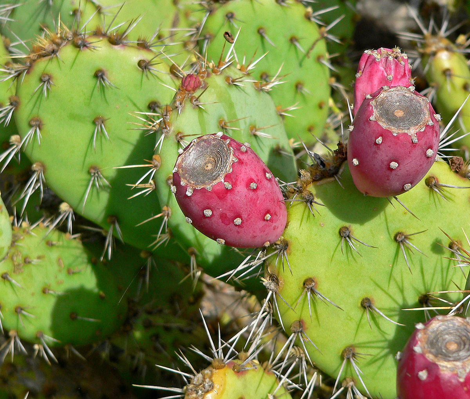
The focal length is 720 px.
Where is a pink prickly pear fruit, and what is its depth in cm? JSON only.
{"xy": [228, 192], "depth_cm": 29.7}
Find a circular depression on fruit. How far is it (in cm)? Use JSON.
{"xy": [401, 111], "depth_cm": 29.6}
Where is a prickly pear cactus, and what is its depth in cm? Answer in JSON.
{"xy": [94, 129], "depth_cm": 41.7}
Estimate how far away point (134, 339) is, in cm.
49.0
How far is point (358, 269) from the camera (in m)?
0.348
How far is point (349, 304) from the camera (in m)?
0.348
